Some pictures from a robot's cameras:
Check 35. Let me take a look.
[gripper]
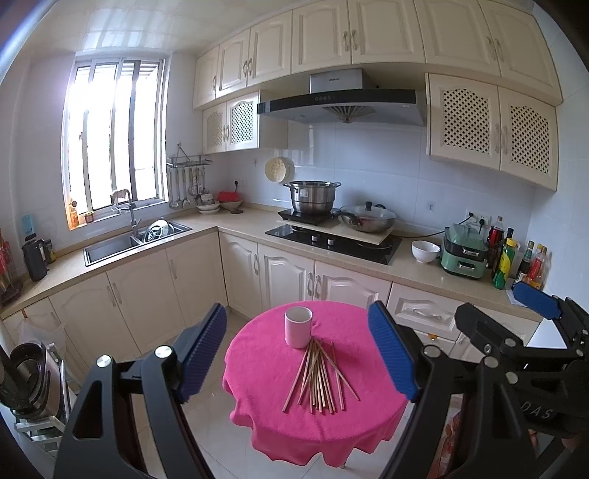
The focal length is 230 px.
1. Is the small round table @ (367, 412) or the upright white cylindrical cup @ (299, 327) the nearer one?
the small round table
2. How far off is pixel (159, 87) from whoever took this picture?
133.3 cm
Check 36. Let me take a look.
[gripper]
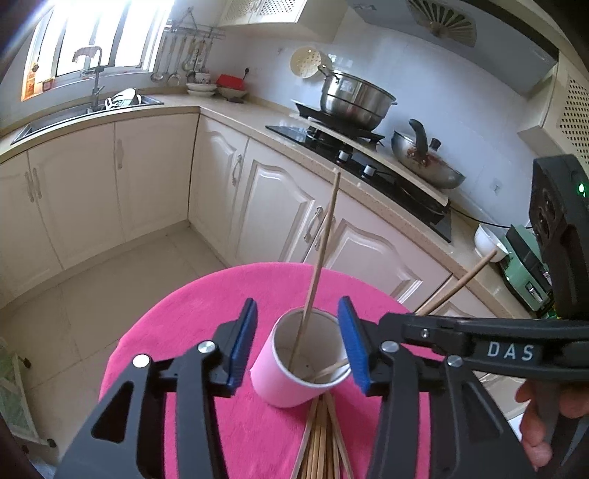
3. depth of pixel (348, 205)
62.1 cm
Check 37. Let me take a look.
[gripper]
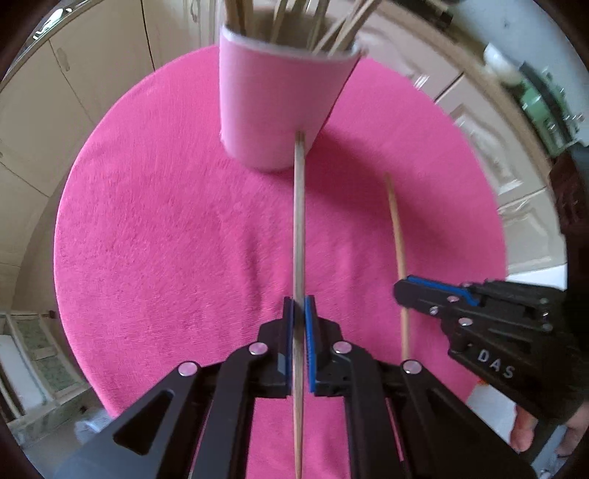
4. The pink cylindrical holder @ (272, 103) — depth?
9.5 cm
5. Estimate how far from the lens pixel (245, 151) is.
13.7 cm
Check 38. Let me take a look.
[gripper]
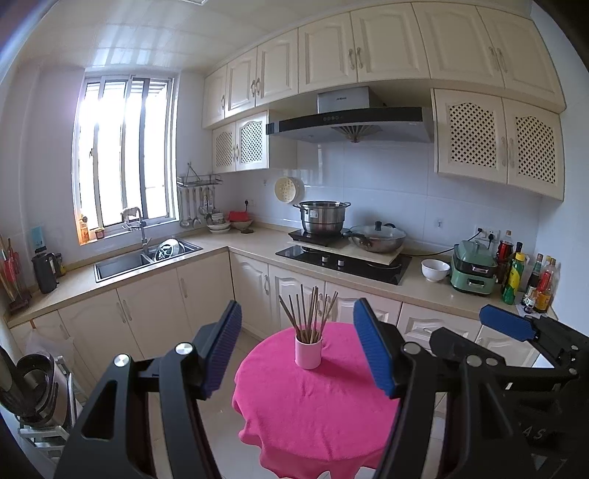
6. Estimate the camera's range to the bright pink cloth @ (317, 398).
51.2 cm
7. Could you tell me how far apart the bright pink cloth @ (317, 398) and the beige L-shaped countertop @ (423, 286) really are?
72.6 cm
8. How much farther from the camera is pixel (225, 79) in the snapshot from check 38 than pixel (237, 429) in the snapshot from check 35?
54.5 cm
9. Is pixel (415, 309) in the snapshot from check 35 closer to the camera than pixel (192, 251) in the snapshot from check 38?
yes
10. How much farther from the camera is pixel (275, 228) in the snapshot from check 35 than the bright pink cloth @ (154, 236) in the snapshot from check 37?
135.4 cm
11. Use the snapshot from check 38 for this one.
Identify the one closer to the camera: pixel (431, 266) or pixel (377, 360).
pixel (377, 360)
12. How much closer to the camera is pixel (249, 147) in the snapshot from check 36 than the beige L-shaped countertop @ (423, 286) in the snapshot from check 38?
16.6 cm
